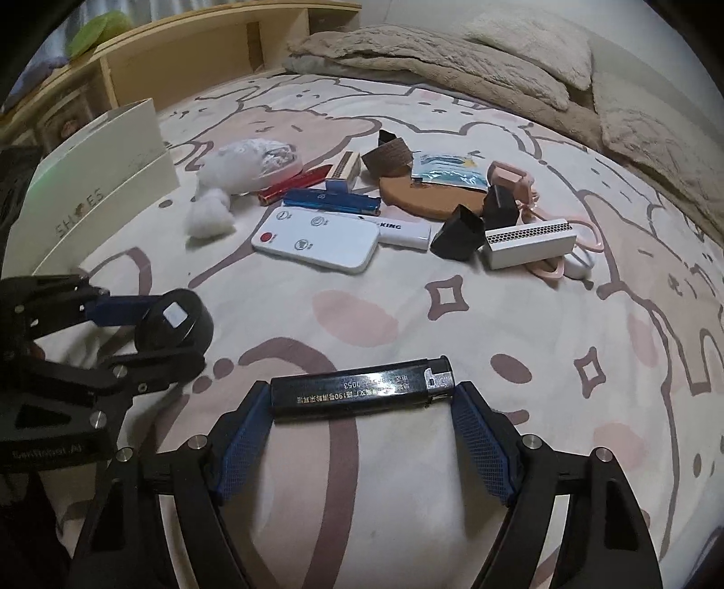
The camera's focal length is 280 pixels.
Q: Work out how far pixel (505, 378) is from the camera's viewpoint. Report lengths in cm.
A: 12.2cm
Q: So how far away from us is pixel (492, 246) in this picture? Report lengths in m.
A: 0.154m
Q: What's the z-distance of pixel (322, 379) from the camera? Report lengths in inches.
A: 4.5in
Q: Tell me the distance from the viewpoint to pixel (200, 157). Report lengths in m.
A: 0.296m
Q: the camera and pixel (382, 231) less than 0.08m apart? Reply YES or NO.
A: NO
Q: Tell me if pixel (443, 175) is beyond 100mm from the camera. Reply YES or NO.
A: YES
